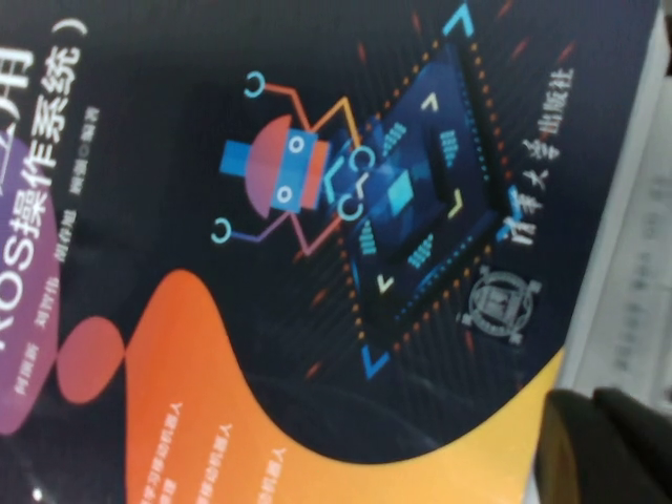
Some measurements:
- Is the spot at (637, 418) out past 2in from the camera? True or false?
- True.
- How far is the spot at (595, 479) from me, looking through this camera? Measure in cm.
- ~8.5cm.
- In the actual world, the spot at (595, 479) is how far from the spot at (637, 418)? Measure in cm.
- ~2.2cm.
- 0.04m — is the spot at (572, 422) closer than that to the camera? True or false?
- False.
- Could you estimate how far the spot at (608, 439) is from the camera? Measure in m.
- ~0.095m.
